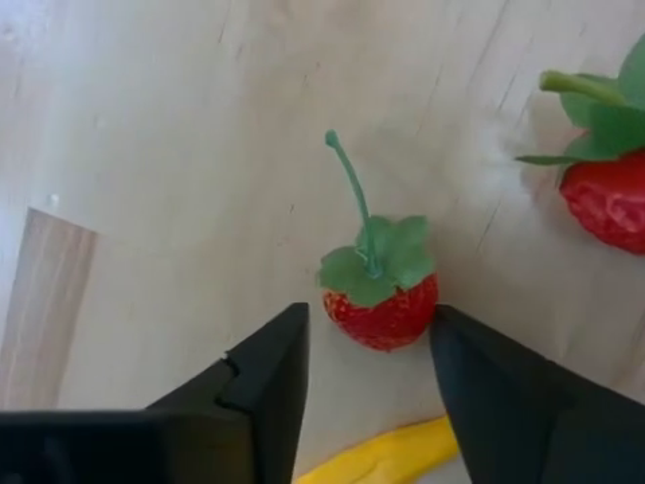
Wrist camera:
The small red strawberry at (382, 308) has a depth from the camera of 9 cm.
Relative to the camera, the spot at pixel (214, 321) sits at a depth of 12 cm.
The spot at pixel (500, 300) is at a depth of 11 cm.
A string stretched from the spot at pixel (364, 66) to the small red strawberry at (382, 308) would measure 6 cm.
